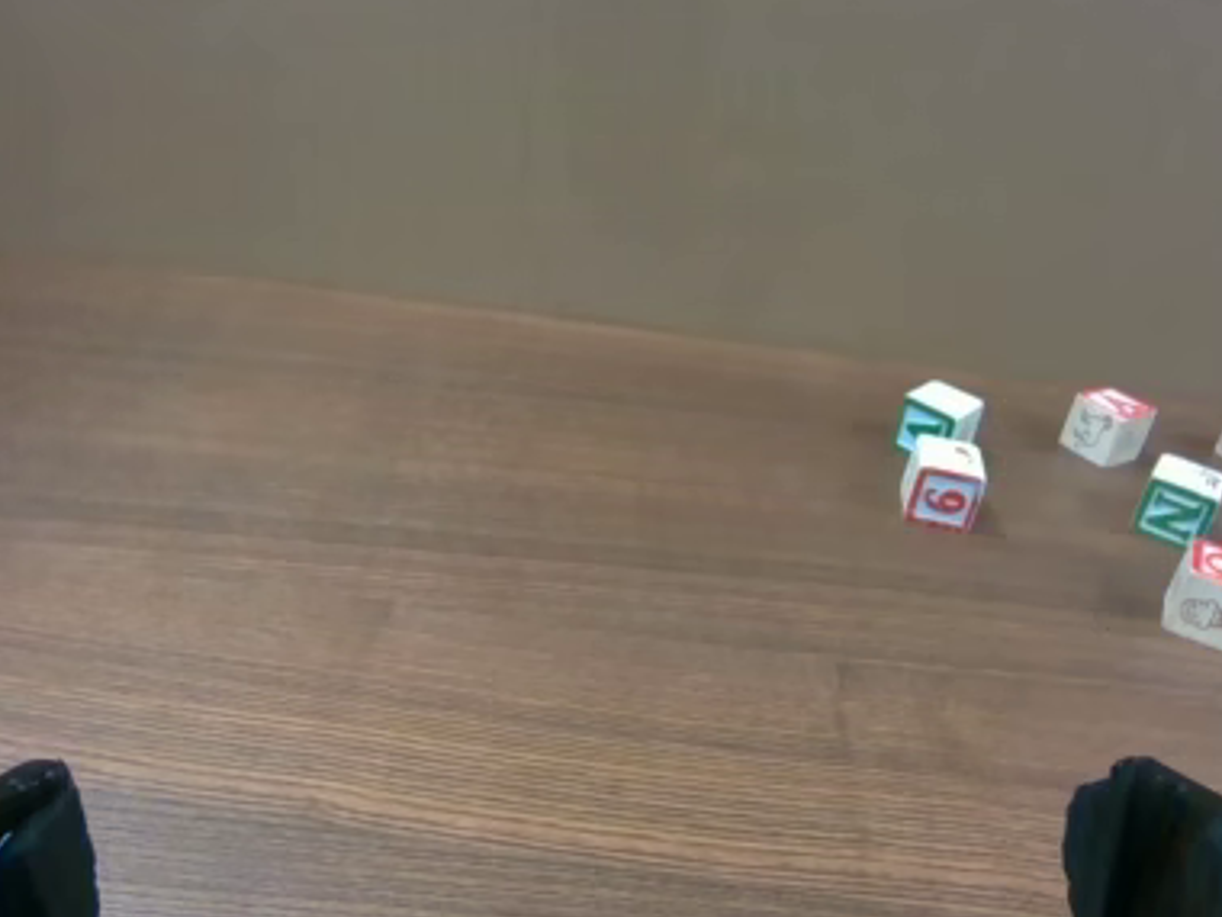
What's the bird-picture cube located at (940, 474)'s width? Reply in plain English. The real width of the bird-picture cube located at (940, 474) is roughly 3.5 cm.
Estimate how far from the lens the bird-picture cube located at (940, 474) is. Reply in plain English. In camera coordinates, the bird-picture cube located at (940, 474) has a depth of 46.1 cm.
